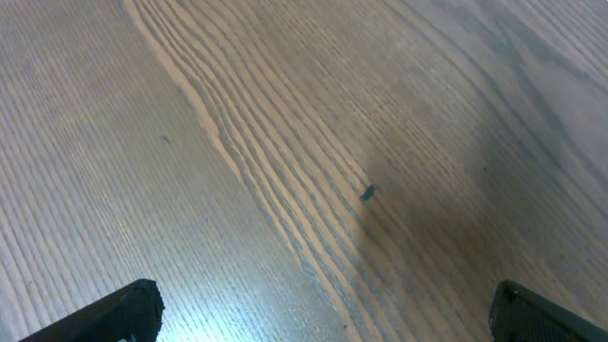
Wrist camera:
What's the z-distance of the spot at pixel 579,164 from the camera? It's roughly 261 mm from the lens.
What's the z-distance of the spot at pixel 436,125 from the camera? It's roughly 280 mm from the lens.
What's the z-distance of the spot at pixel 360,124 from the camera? It's roughly 285 mm from the lens.
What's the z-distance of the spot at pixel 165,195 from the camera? It's roughly 276 mm from the lens.
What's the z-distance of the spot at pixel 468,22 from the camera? It's roughly 309 mm from the lens.
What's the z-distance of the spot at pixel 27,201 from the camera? It's roughly 281 mm from the lens.
